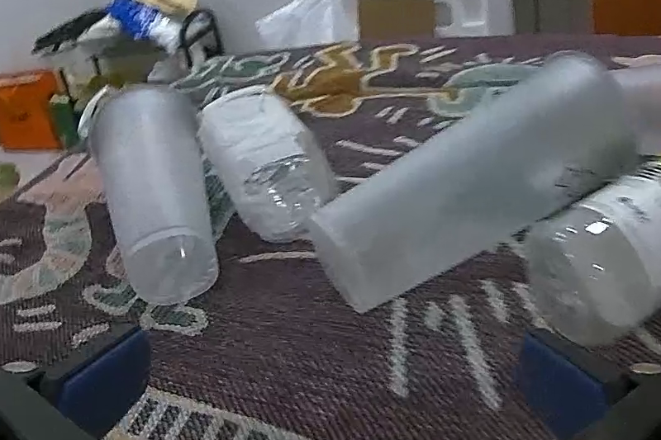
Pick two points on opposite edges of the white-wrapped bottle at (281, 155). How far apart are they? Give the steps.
Actual span ~ 6.1 cm
Opposite edges: (224, 187), (314, 137)
Span in the image = sqrt((314 - 224)**2 + (187 - 137)**2) = 103 px
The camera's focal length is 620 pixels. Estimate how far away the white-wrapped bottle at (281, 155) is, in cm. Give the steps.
Depth = focal length * actual span / span in the image = 620 * 6.1 / 103 = 36.7 cm
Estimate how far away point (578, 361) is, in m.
0.10
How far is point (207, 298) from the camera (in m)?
0.34
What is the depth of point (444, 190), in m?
0.30
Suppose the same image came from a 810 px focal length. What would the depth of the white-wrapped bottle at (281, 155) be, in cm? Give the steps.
Depth = focal length * actual span / span in the image = 810 * 6.1 / 103 = 48.0 cm
